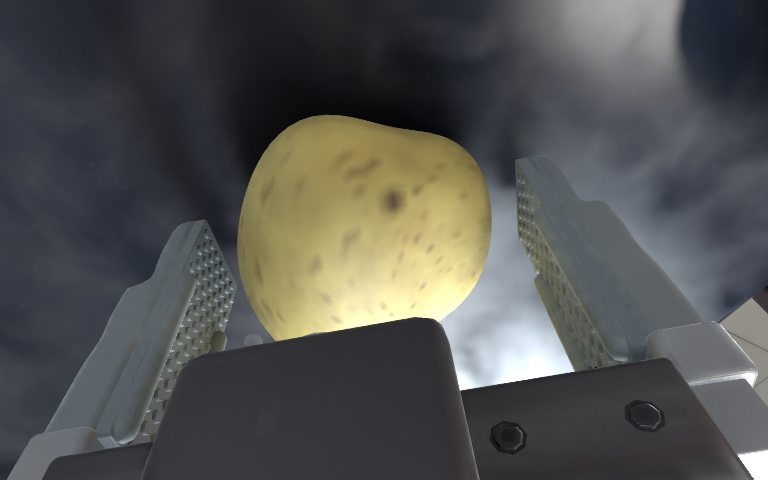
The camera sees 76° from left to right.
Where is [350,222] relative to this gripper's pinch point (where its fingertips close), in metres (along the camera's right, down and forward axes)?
(-0.002, 0.000, -0.048)

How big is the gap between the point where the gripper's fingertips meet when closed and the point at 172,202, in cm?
6.5

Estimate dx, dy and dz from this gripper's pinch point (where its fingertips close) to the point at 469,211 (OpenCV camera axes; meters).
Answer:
(0.028, -0.003, -0.029)

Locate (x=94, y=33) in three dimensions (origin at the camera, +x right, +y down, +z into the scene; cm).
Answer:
(-7.8, -5.5, 13.3)

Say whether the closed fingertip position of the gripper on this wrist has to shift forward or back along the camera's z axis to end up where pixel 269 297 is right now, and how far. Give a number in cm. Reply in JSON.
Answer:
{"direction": "back", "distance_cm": 3.4}

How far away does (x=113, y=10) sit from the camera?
13.0 cm

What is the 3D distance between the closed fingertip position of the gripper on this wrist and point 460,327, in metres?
0.071

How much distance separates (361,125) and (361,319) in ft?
0.156

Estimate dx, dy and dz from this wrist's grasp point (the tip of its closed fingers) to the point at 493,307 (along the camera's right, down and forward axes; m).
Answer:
(0.049, 0.031, 0.040)

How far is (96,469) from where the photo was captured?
0.241 ft

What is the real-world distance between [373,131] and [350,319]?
0.151 ft

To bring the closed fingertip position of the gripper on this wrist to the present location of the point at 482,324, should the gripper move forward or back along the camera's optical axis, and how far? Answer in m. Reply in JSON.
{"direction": "forward", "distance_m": 0.045}

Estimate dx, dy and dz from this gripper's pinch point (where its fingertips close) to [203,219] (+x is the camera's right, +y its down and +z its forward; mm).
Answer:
(-56, -3, 10)

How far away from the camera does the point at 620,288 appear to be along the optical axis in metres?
0.096

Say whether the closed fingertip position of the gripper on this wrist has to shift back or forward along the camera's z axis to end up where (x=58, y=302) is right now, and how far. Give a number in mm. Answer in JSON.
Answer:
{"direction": "forward", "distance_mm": 27}

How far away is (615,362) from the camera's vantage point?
9.3 centimetres

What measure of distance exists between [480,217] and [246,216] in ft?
0.199

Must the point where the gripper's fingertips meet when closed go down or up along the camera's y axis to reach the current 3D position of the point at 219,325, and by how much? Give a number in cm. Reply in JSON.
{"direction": "down", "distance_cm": 3.0}

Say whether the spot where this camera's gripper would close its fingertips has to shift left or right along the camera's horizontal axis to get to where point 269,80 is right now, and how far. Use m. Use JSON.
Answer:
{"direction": "left", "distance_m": 0.028}

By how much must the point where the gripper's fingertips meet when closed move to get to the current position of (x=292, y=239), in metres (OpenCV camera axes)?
(-0.015, 0.004, -0.046)
